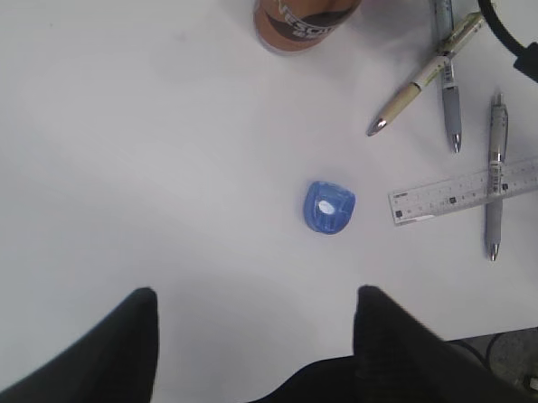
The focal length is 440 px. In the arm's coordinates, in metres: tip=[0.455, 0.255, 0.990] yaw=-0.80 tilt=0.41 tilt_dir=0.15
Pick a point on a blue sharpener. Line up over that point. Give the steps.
Blue sharpener: pixel (328, 208)
Where the gripper would land: (180, 231)
Error right in the image ≈ 0.113 m
Error up in the image ≈ 0.019 m
Image right, in the arm's axes = (cos(yaw), sin(yaw)) = (cos(-0.80), sin(-0.80)) = (0.697, -0.717)
Image up, in the arm's axes = (-sin(yaw), cos(yaw)) = (0.717, 0.697)
Move = error right * image right + error up * image up = 0.113 * (0.697, -0.717) + 0.019 * (0.717, 0.697) = (0.092, -0.068) m
New position = tip + move = (0.455, 0.255) + (0.092, -0.068) = (0.547, 0.187) m
Length of the move = sqrt(0.092^2 + (-0.068)^2) = 0.114 m
Lined up before moving (within 0.02 m)? 0.114 >= 0.02, so no
